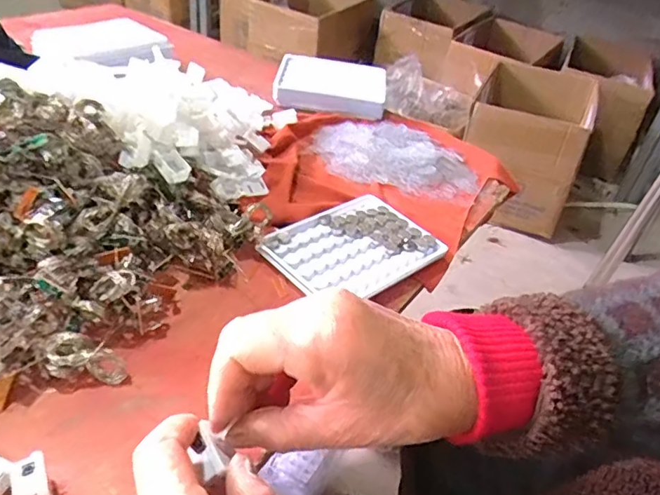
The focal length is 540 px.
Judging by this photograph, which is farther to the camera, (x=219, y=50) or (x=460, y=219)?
(x=219, y=50)

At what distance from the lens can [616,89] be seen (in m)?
1.56

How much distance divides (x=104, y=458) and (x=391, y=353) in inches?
6.58

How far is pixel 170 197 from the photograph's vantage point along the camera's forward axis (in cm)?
43.5

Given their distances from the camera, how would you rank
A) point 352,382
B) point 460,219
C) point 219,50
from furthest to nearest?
point 219,50
point 460,219
point 352,382

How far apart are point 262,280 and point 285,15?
1580 millimetres

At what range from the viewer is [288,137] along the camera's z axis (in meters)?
0.56

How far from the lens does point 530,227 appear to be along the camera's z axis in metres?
1.44

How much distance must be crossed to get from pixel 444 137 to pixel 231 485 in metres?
0.49

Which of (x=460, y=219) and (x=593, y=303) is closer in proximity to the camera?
(x=593, y=303)

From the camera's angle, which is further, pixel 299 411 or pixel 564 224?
pixel 564 224

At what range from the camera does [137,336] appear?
35.2cm

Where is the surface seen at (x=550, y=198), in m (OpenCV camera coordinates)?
(0.564, -0.125, 1.364)

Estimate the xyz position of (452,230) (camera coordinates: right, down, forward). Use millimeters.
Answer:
(114, -16, 498)

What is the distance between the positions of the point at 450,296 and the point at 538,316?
972mm

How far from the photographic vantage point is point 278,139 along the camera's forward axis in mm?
557

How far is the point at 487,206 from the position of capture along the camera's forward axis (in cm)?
54.7

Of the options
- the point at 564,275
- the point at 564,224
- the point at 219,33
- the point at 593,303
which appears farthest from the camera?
the point at 219,33

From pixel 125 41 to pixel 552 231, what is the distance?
1.17 m

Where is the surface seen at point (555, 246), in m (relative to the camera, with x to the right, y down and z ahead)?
(0.580, -0.003, 1.372)

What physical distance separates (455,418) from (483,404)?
0.01m

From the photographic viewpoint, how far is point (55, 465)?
0.28 m

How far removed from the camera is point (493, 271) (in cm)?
129.9
